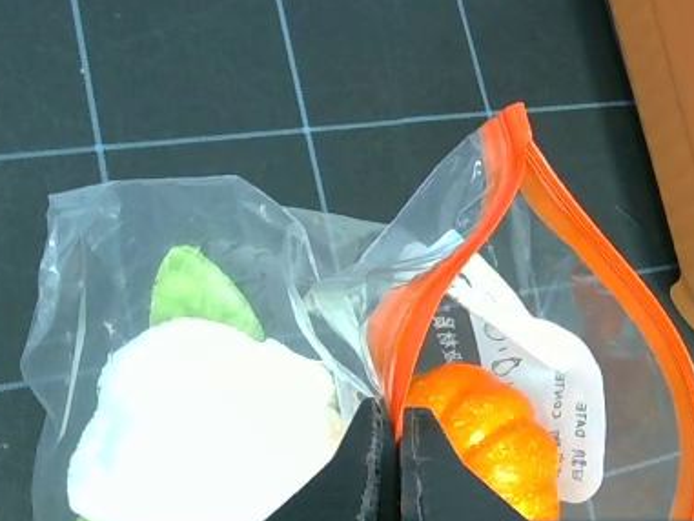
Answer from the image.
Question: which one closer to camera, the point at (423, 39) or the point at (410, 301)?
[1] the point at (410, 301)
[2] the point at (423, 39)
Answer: [1] the point at (410, 301)

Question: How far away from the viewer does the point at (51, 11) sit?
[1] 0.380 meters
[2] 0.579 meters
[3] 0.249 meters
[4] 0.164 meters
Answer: [1] 0.380 meters

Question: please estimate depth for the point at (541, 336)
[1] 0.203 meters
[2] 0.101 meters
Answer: [1] 0.203 meters

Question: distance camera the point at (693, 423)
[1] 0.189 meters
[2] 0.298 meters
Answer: [1] 0.189 meters

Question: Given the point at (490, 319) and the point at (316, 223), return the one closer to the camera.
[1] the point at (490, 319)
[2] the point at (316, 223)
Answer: [1] the point at (490, 319)

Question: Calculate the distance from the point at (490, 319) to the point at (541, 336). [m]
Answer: 0.017 meters.

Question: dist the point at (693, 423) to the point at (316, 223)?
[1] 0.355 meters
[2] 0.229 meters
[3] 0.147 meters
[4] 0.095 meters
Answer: [2] 0.229 meters

